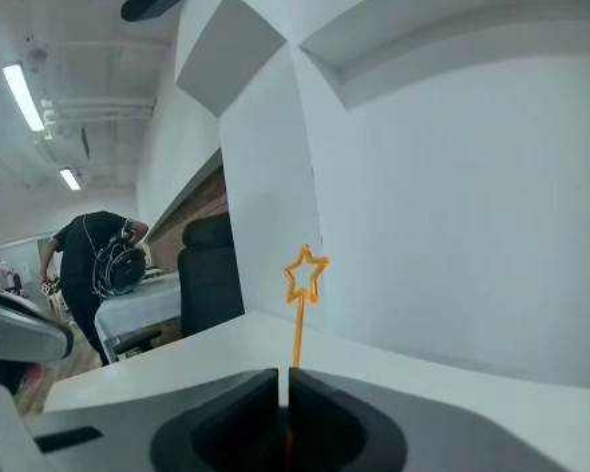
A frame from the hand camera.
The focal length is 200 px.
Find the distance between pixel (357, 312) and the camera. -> around 49.3 cm
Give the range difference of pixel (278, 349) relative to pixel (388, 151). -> around -10.5 cm
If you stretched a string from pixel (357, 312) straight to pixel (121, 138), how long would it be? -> around 399.0 cm
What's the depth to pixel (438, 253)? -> around 41.1 cm
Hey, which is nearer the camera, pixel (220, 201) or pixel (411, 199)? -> pixel (411, 199)
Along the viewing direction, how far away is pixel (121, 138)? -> around 251.6 cm
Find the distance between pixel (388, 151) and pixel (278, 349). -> around 52.8 cm
